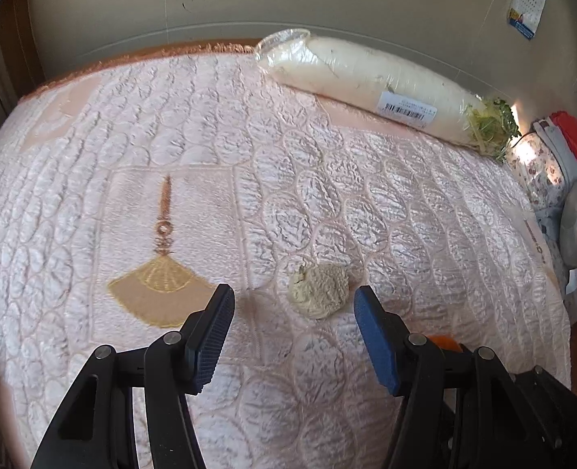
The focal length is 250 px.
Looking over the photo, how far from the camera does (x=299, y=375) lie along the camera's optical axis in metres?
0.12

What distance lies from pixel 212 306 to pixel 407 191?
0.569 feet

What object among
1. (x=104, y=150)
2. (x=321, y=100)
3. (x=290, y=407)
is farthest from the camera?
(x=321, y=100)

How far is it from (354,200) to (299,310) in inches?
3.59

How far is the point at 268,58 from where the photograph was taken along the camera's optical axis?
0.21m

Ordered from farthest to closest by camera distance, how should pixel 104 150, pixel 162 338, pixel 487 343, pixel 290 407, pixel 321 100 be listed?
pixel 321 100 > pixel 104 150 > pixel 487 343 > pixel 290 407 > pixel 162 338

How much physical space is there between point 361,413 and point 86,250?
7.91 inches

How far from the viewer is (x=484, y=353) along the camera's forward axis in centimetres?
5.9

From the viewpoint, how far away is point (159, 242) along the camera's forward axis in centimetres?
14.2

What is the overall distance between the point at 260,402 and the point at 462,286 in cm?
16.2

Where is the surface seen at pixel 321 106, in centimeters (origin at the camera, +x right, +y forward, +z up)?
(3.3, 22.6, 12.8)

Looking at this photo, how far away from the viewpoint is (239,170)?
17.7cm

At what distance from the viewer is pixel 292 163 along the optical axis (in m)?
0.19

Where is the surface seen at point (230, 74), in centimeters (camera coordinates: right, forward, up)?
(-6.8, 24.1, 18.4)

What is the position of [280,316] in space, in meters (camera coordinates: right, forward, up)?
(-0.004, 0.133, -0.045)

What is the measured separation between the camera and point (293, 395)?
11.3cm

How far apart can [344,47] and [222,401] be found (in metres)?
0.29

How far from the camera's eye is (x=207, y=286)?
0.14 metres

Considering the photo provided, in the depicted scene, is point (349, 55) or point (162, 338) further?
point (349, 55)

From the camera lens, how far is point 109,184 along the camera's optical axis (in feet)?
0.51

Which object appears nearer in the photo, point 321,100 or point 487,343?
point 487,343

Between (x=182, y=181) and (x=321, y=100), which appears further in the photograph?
(x=321, y=100)

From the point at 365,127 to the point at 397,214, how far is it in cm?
9.8
